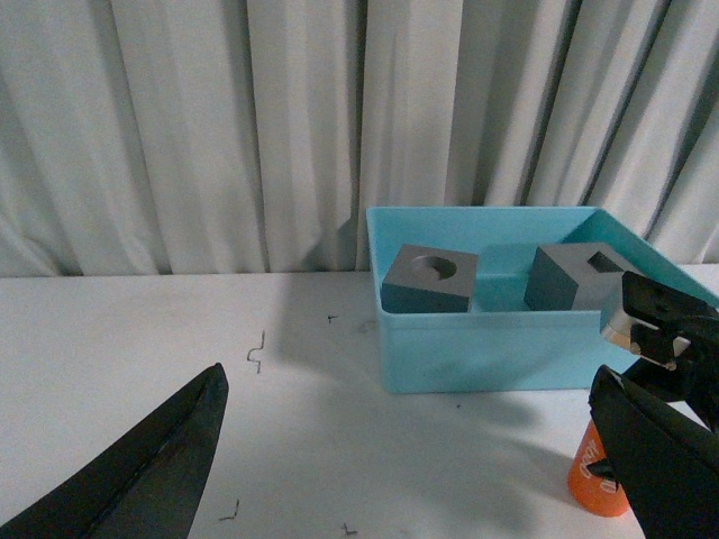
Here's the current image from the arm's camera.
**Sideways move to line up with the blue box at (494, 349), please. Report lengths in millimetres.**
114 to the right

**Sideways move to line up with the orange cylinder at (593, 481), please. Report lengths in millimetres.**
162 to the right

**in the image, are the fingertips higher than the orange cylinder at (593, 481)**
yes

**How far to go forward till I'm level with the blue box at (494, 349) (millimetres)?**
239

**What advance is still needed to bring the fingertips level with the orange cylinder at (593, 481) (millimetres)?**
128

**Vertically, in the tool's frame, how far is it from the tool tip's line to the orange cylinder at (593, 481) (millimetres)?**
222 down

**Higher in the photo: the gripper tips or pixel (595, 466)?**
the gripper tips

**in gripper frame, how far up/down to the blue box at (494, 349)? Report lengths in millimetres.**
190 down

